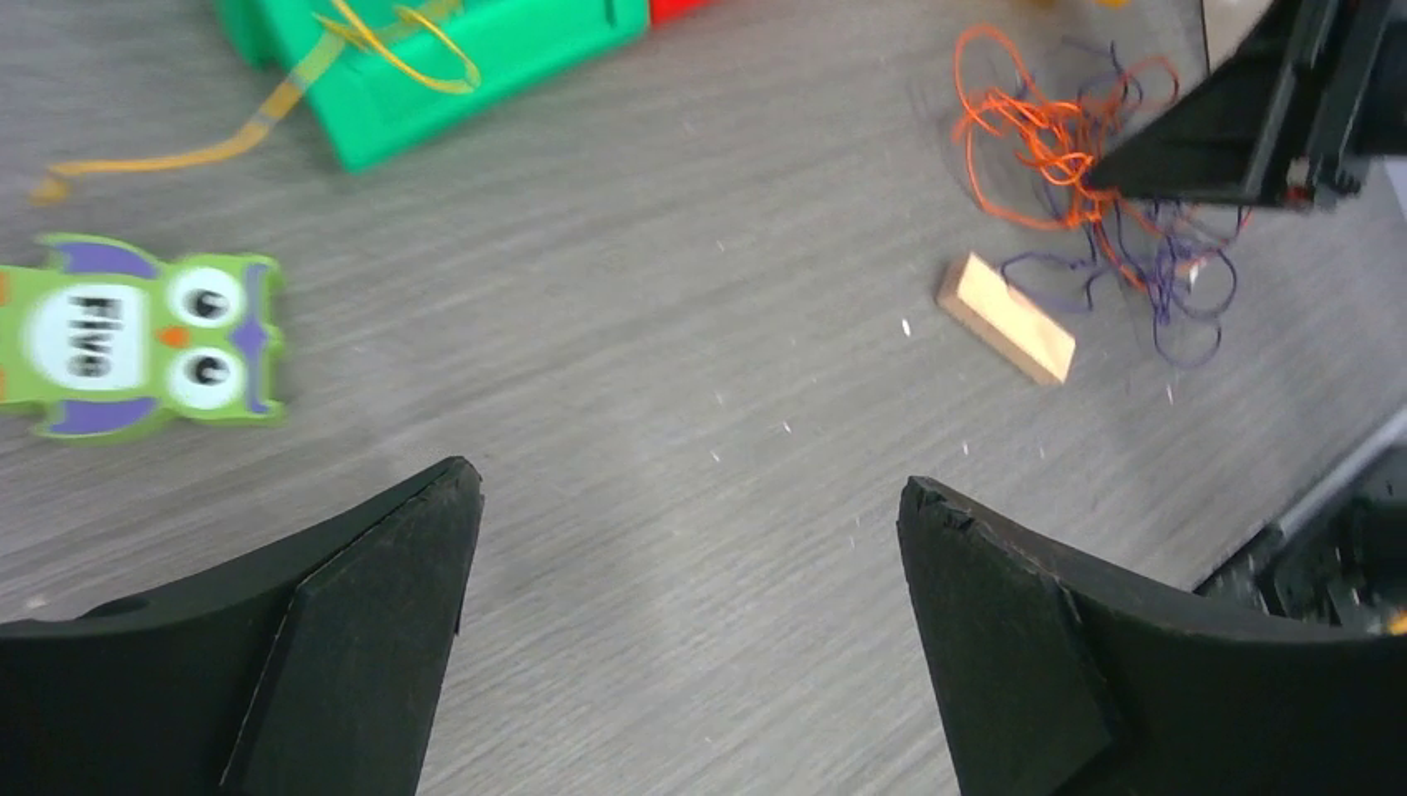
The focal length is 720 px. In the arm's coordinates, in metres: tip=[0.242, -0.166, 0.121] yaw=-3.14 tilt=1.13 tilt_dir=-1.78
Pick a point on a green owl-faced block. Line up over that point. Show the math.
Green owl-faced block: pixel (138, 335)
Going straight down, the gripper lands at: (563, 514)
Gap right in the picture ~ -0.122 m
Gap up in the picture ~ 0.043 m
Picture right, in the arm's axes = (cos(yaw), sin(yaw)) = (cos(-3.14), sin(-3.14)) = (-1.000, -0.002)
Picture up, in the arm's axes = (-sin(yaw), cos(yaw)) = (0.002, -1.000)
Move = gap right * picture right + gap up * picture up = -0.122 * (-1.000, -0.002) + 0.043 * (0.002, -1.000) = (0.122, -0.043) m
Goal = tip + move = (0.242, -0.166) + (0.122, -0.043) = (0.364, -0.209) m
Length of the move = sqrt(0.122**2 + (-0.043)**2) = 0.129 m
Lined up before the move (within 0.02 m)? 0.129 >= 0.02, so no
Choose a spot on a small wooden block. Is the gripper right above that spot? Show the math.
Small wooden block: pixel (979, 299)
Going straight down, the gripper lands at: (563, 514)
Gap right in the picture ~ 0.185 m
Gap up in the picture ~ 0.101 m
Picture right, in the arm's axes = (cos(yaw), sin(yaw)) = (cos(-3.14), sin(-3.14)) = (-1.000, -0.002)
Picture up, in the arm's axes = (-sin(yaw), cos(yaw)) = (0.002, -1.000)
Move = gap right * picture right + gap up * picture up = 0.185 * (-1.000, -0.002) + 0.101 * (0.002, -1.000) = (-0.185, -0.101) m
Goal = tip + move = (0.242, -0.166) + (-0.185, -0.101) = (0.057, -0.267) m
Length of the move = sqrt((-0.185)**2 + (-0.101)**2) = 0.211 m
Lined up (within 0.02 m)? 0.211 >= 0.02, so no
